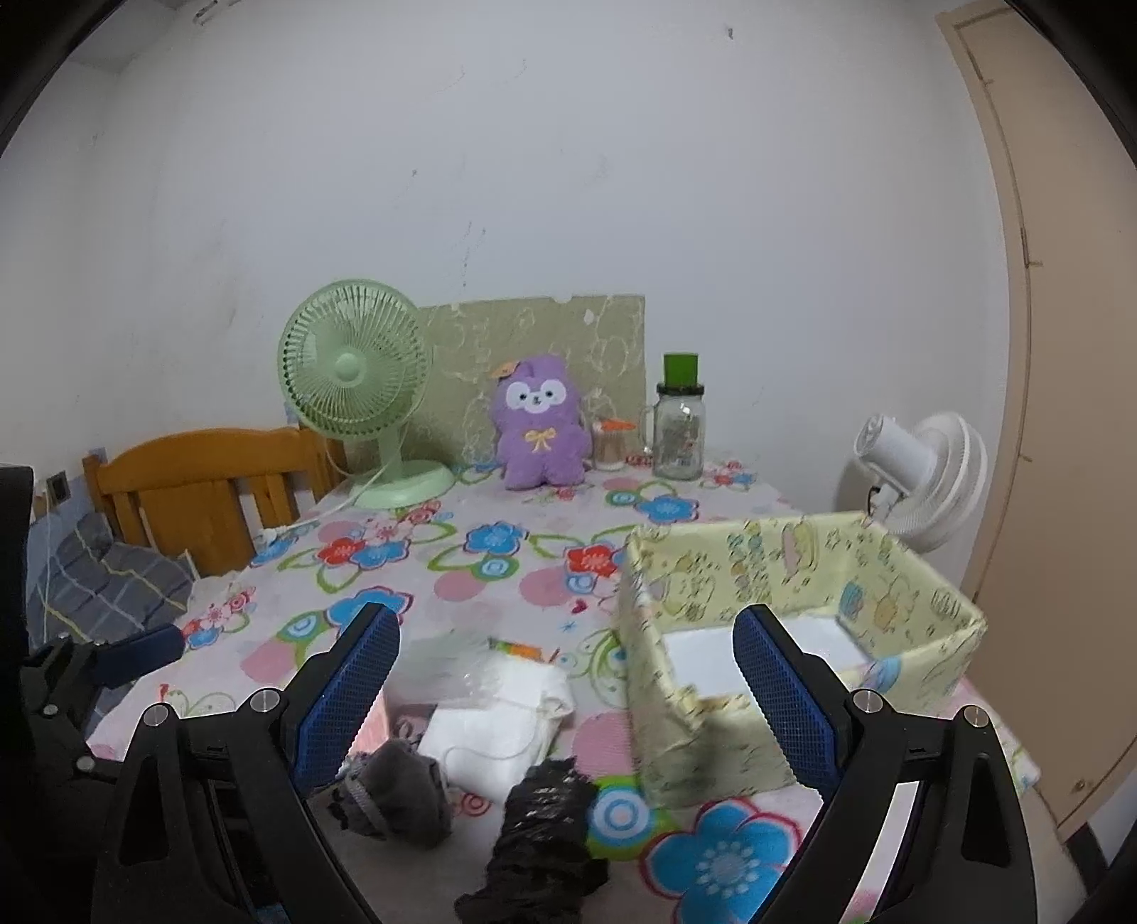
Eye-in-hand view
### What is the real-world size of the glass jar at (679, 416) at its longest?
around 13.8 centimeters

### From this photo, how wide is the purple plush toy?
around 12.5 centimeters

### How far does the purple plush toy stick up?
around 16.0 centimeters

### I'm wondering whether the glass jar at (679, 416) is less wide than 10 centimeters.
yes

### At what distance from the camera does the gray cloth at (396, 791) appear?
around 16.5 centimeters

